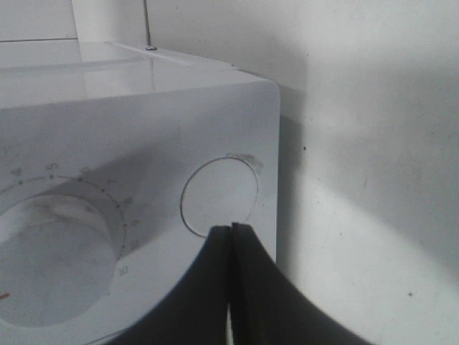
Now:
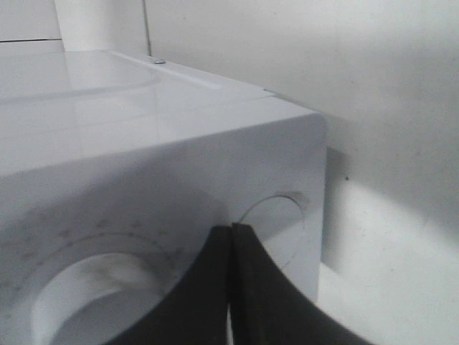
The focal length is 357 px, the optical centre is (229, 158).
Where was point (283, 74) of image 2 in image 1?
[253, 52]
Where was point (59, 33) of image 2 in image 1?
[75, 32]
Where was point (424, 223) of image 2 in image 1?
[366, 184]
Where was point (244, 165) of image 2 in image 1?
[193, 124]
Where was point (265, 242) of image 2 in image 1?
[218, 201]
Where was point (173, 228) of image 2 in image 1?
[123, 178]
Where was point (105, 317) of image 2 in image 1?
[46, 244]
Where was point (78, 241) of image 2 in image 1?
[29, 180]
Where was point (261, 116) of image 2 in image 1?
[214, 81]
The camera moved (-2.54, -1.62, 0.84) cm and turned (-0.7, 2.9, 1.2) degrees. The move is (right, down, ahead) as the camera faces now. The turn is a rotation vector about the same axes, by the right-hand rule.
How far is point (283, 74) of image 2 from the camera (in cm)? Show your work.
In image 1: (253, 52)
Lens distortion: small
Without the rotation = (253, 52) rotated by (0.7, -2.9, -1.2) degrees = (233, 47)
Shift in x = 233 − 283 = -50 px
Pixels from centre = 233 − 229 = 4 px
Depth = (focal length × move right − pixels from centre × move ahead) / shift = (357 × (-2.54) − 4 × 0.84) / (-50) = (-906.78 − 3.36) / (-50) = -910.14 / (-50) = 18.2 cm
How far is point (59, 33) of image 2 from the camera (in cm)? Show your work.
In image 1: (75, 32)
Lens distortion: small
Without the rotation = (75, 32) rotated by (0.7, -2.9, -1.2) degrees = (50, 28)
Shift in x = 50 − 59 = -9 px, too small to triangulate
Estimated depth ≈ 79.6 cm
